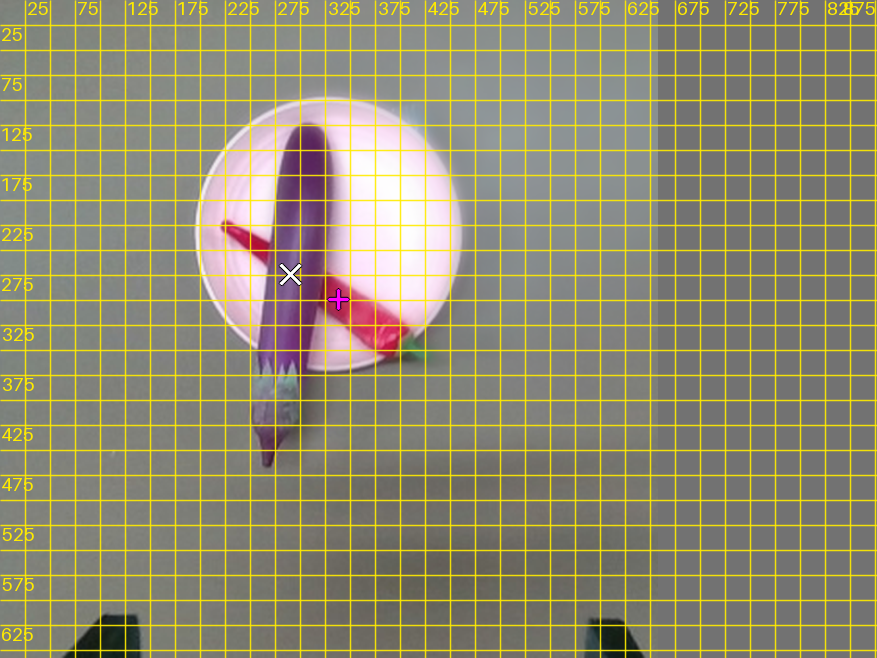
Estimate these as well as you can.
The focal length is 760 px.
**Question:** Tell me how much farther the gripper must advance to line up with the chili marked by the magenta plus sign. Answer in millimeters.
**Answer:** 399 millimeters from the fingertips.

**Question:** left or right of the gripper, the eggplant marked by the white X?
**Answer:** Left, judging by the image.

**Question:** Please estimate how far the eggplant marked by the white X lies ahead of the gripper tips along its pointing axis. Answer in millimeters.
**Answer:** Around 364 millimeters to go.

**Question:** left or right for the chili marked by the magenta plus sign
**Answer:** Left.

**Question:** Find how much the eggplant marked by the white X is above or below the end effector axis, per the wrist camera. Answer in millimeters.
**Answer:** A correction of 83 millimeters up.

